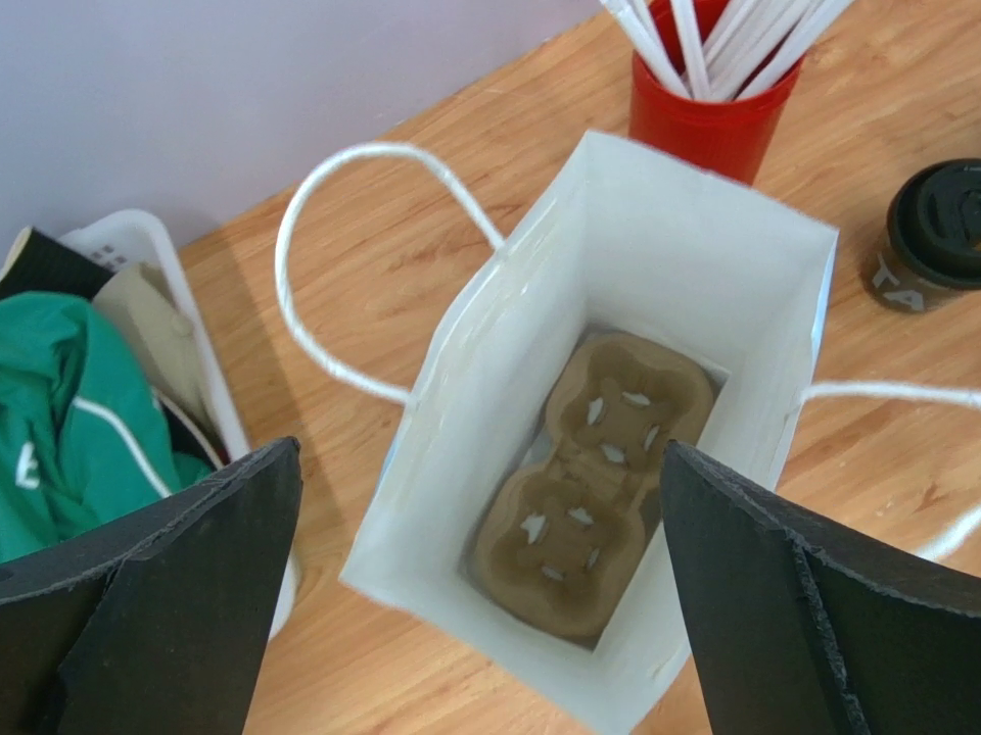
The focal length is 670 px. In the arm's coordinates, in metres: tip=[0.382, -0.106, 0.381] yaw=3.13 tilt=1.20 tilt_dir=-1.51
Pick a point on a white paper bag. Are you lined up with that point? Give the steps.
White paper bag: at (680, 261)
Going straight down, the gripper lands at: (570, 551)
Offset right in the picture ≈ 0.071 m
Offset up in the picture ≈ 0.135 m
Picture right, in the arm's axes = (cos(yaw), sin(yaw)) = (cos(3.13), sin(3.13)) = (-1.000, 0.012)
Picture up, in the arm's axes = (-sin(yaw), cos(yaw)) = (-0.012, -1.000)
Move = offset right * picture right + offset up * picture up = 0.071 * (-1.000, 0.012) + 0.135 * (-0.012, -1.000) = (-0.073, -0.134) m
New position = tip + move = (0.382, -0.106) + (-0.073, -0.134) = (0.309, -0.240) m
Length of the move = sqrt((-0.073)^2 + (-0.134)^2) = 0.153 m
Lined up (within 0.02 m)? 0.153 >= 0.02, so no
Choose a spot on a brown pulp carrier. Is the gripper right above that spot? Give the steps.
Brown pulp carrier: at (603, 482)
Going straight down, the gripper lands at: (570, 551)
Offset right in the picture ≈ 0.025 m
Offset up in the picture ≈ 0.047 m
Picture right, in the arm's axes = (cos(yaw), sin(yaw)) = (cos(3.13), sin(3.13)) = (-1.000, 0.012)
Picture up, in the arm's axes = (-sin(yaw), cos(yaw)) = (-0.012, -1.000)
Move = offset right * picture right + offset up * picture up = 0.025 * (-1.000, 0.012) + 0.047 * (-0.012, -1.000) = (-0.026, -0.047) m
New position = tip + move = (0.382, -0.106) + (-0.026, -0.047) = (0.356, -0.153) m
Length of the move = sqrt((-0.026)^2 + (-0.047)^2) = 0.054 m
Lined up (within 0.02 m)? 0.054 >= 0.02, so no
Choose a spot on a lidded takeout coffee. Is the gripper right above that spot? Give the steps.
Lidded takeout coffee: at (964, 231)
Going straight down, the gripper lands at: (570, 551)
Offset right in the picture ≈ 0.255 m
Offset up in the picture ≈ 0.185 m
Picture right, in the arm's axes = (cos(yaw), sin(yaw)) = (cos(3.13), sin(3.13)) = (-1.000, 0.012)
Picture up, in the arm's axes = (-sin(yaw), cos(yaw)) = (-0.012, -1.000)
Move = offset right * picture right + offset up * picture up = 0.255 * (-1.000, 0.012) + 0.185 * (-0.012, -1.000) = (-0.257, -0.182) m
New position = tip + move = (0.382, -0.106) + (-0.257, -0.182) = (0.125, -0.288) m
Length of the move = sqrt((-0.257)^2 + (-0.182)^2) = 0.315 m
Lined up (within 0.02 m)? 0.315 >= 0.02, so no
